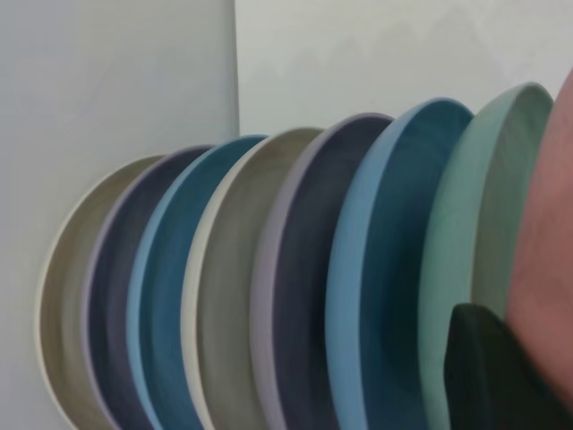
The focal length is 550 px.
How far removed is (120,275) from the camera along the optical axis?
27.5 cm

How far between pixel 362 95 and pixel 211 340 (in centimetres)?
23.7

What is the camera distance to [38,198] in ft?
1.01

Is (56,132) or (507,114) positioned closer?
(507,114)

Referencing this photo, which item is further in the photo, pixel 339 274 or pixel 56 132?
pixel 56 132

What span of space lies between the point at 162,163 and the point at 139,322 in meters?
0.10

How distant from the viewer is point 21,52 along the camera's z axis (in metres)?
0.31

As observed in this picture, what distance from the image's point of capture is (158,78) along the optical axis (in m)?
0.39

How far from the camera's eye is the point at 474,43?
361mm

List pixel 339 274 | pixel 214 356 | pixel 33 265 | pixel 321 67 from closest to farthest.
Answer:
1. pixel 339 274
2. pixel 214 356
3. pixel 33 265
4. pixel 321 67

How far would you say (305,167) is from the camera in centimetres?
23.4

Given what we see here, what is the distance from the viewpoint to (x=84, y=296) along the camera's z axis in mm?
267

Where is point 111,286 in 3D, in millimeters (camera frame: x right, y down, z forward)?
(-89, 32, 270)

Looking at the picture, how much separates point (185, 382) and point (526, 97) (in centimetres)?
19.1

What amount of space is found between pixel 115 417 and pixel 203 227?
106mm

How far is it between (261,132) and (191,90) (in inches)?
2.63

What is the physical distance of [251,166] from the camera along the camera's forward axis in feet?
0.87

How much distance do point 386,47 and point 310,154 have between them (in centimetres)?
18.9

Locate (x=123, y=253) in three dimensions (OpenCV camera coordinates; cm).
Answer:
(-8.5, 1.6, 27.7)

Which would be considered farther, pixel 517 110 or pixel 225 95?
pixel 225 95

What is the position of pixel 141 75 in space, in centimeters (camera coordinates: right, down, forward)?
(-10.2, -9.9, 37.4)

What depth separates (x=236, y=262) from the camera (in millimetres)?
249

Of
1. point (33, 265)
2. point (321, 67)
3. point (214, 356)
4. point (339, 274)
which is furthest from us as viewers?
point (321, 67)
